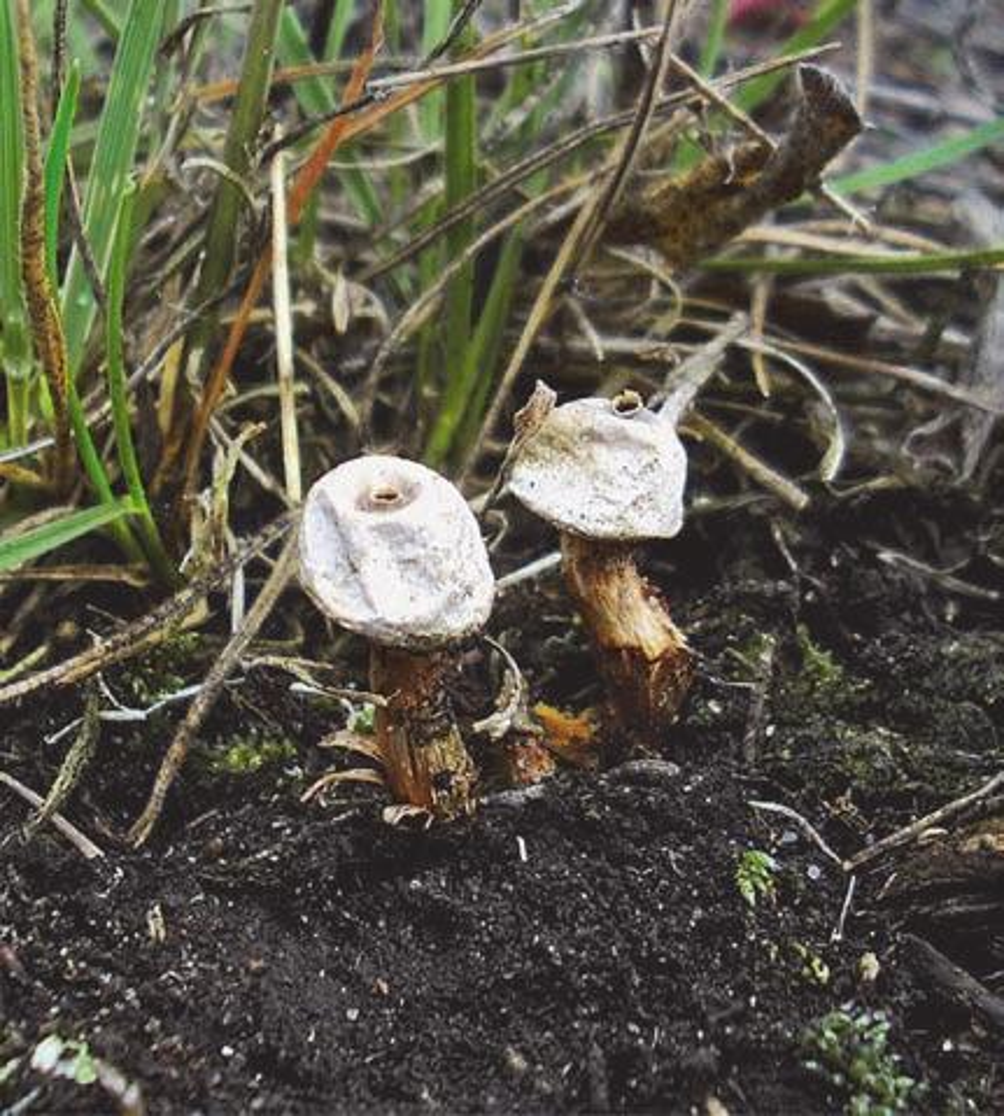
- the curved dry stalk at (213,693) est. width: 0.1 cm.
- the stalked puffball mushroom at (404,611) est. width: 0.9 cm.
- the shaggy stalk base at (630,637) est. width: 0.5 cm.
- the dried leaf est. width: 0.6 cm.
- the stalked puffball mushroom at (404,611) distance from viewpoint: 11.8 cm.
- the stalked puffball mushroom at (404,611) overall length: 2.1 cm.
